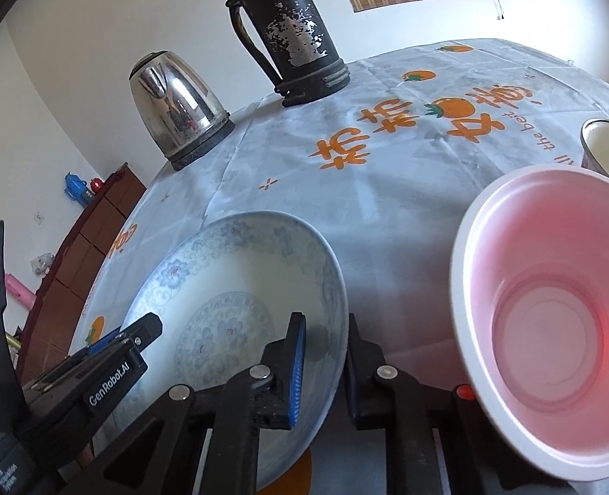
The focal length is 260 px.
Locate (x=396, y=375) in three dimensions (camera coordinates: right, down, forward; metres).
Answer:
(0.028, 0.039, 0.071)

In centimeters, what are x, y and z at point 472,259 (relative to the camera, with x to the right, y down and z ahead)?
(5.3, 0.3, 7.2)

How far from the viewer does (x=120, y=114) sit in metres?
1.555

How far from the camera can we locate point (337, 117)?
298 mm

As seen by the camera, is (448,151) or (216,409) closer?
(216,409)

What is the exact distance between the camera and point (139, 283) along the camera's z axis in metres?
0.260

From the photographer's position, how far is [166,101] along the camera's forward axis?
1.274 feet

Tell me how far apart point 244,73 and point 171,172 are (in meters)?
1.348

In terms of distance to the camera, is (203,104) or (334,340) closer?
(334,340)

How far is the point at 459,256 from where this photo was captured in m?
0.074

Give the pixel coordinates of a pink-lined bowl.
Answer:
(565,322)

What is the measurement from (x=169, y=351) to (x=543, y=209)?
0.229 metres

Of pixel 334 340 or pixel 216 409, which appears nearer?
pixel 216 409

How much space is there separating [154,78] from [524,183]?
52.9 cm

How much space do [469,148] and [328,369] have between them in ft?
0.638

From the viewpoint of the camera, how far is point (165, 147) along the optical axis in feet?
1.500

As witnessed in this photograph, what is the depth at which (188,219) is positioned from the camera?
29.5 centimetres

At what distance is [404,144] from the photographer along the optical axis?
0.682 feet
